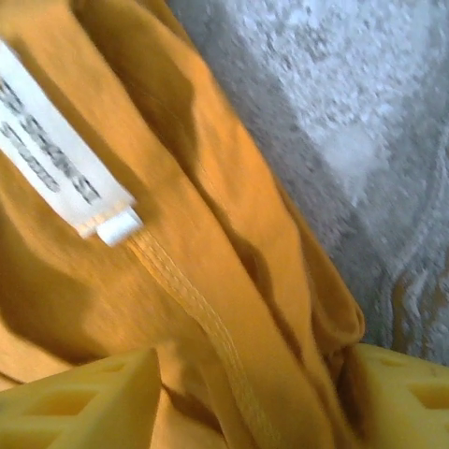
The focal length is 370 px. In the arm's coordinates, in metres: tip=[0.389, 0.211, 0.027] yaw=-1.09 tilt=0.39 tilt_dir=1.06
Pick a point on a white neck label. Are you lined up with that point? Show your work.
White neck label: at (46, 150)
Spot straight below the gripper: (252, 363)
Error right in the picture ≈ -0.046 m
Error up in the picture ≈ 0.054 m
Picture right, in the arm's axes = (cos(yaw), sin(yaw)) = (cos(-1.09), sin(-1.09)) = (0.462, -0.887)
Picture up, in the arm's axes = (-sin(yaw), cos(yaw)) = (0.887, 0.462)
Move = error right * picture right + error up * picture up = -0.046 * (0.462, -0.887) + 0.054 * (0.887, 0.462) = (0.027, 0.066) m
Target = tip + move = (0.389, 0.211) + (0.027, 0.066) = (0.416, 0.277) m
Length of the move = sqrt(0.027^2 + 0.066^2) = 0.071 m
Lined up (within 0.02 m)? 0.071 >= 0.02, so no
